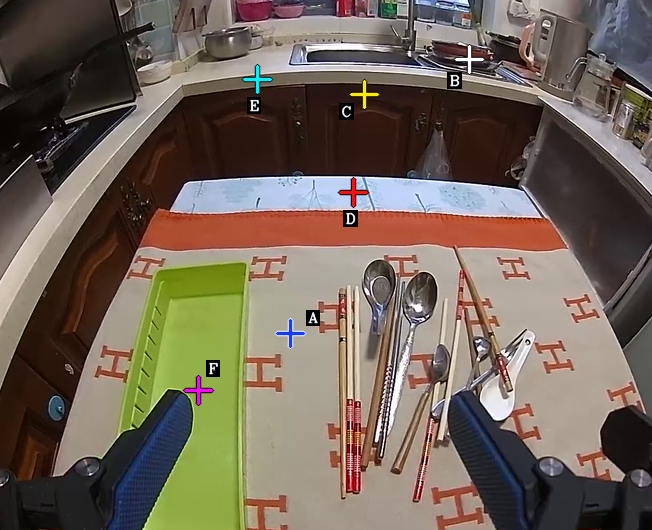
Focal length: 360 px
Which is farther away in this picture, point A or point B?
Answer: point B
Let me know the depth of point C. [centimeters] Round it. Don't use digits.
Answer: ninety-two centimetres
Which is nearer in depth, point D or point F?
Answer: point F
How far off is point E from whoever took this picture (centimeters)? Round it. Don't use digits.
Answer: eighty-seven centimetres
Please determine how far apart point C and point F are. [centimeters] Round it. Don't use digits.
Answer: eighty-eight centimetres
